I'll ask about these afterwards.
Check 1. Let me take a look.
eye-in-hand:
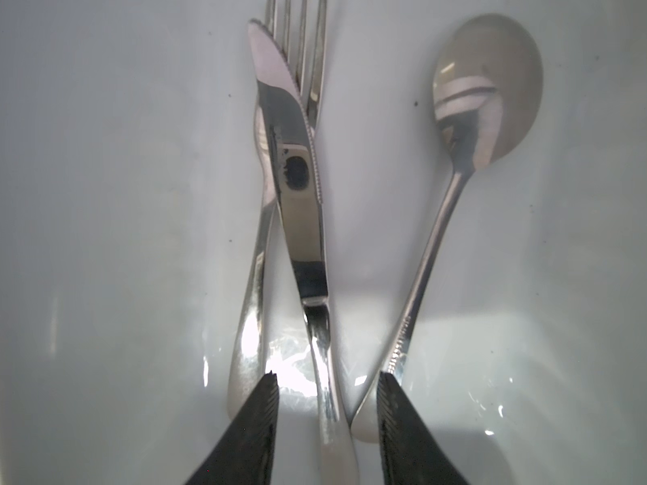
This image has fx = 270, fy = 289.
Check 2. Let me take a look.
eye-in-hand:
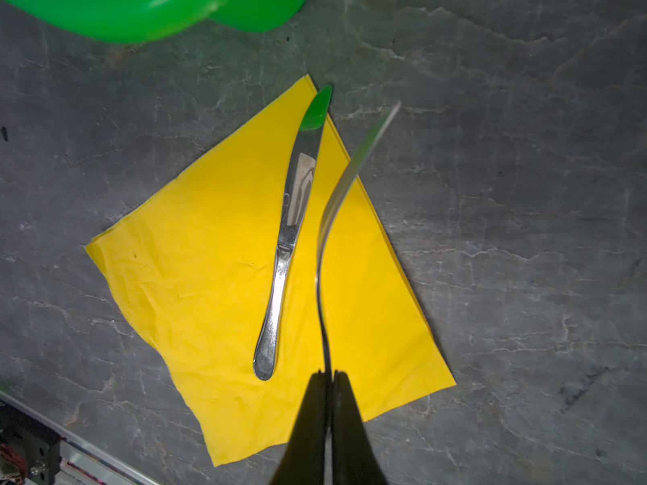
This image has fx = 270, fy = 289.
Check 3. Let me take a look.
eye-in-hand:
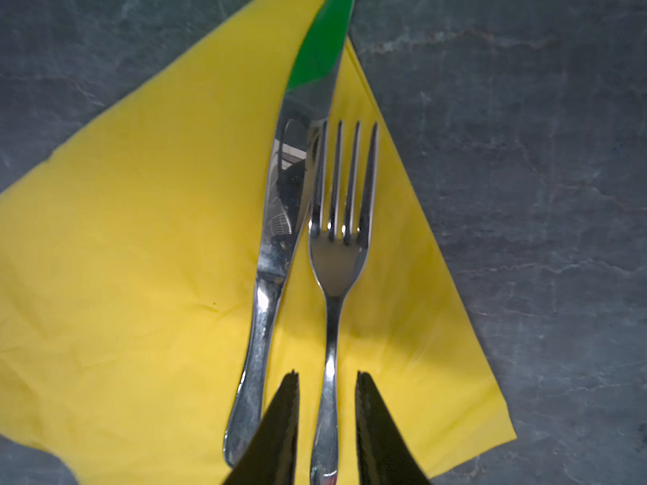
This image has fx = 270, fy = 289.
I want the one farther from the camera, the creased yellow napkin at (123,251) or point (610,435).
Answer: Point (610,435)
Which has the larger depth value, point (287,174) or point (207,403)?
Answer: Point (207,403)
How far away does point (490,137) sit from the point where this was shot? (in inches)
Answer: Around 3.6 inches
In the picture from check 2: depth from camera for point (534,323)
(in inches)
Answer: Around 6.0 inches
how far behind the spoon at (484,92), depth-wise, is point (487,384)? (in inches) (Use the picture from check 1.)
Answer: Around 1.1 inches
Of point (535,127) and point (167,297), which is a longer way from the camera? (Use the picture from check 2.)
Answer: Point (167,297)
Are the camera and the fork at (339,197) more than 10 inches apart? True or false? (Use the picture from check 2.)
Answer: False
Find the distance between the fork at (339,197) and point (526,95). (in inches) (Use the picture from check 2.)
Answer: Around 4.1 inches
